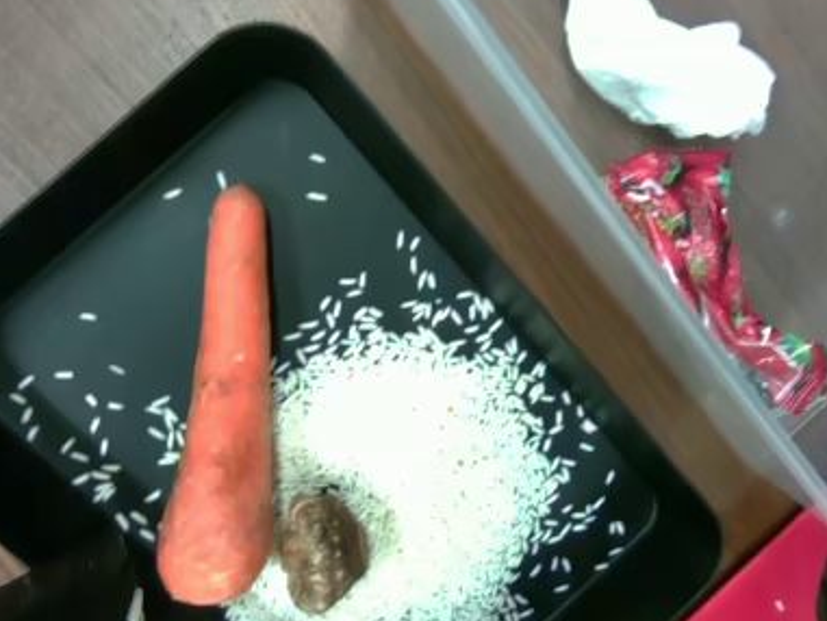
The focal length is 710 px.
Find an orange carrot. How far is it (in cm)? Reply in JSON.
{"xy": [222, 431], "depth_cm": 24.3}
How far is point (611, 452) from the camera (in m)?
0.307
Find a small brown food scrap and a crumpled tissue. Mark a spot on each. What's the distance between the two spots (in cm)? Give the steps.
Small brown food scrap: at (315, 550), depth ≈ 26.0 cm
Crumpled tissue: at (656, 51), depth ≈ 25.6 cm
Offset across the image ≈ 22.2 cm
Depth offset = 26.0 - 25.6 = 0.4 cm
Straight-line distance = √(offset across the image² + depth offset²) = √(22.2² + 0.4²) = 22.2 cm
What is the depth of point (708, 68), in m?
0.260
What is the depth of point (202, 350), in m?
0.248
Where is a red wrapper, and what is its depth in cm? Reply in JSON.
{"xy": [710, 268], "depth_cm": 29.6}
